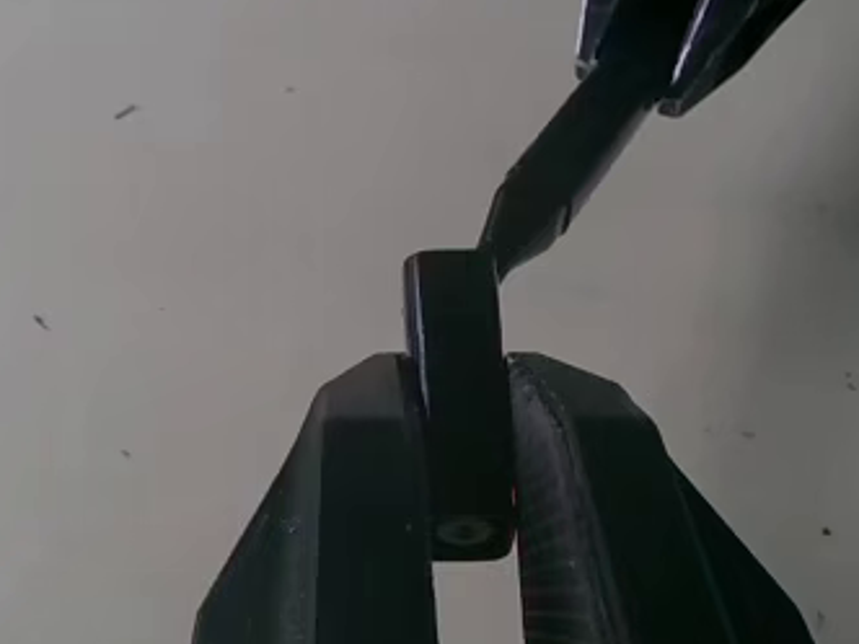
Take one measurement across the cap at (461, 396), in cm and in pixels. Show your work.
Real size ≈ 3.1 cm
Endpoints: (445, 251), (480, 560)
Apparent size = √((480 - 445)² + (560 - 251)²) = 311 px
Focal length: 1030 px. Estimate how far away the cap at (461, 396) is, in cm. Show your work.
Depth = focal length · real size / apparent size = 1030 · 3.1 / 311 = 10.3 cm
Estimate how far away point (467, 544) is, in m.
0.09
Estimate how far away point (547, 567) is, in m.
0.08
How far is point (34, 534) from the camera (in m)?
0.14
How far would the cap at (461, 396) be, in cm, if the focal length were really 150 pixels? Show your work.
Depth = focal length · real size / apparent size = 150 · 3.1 / 311 = 1.5 cm
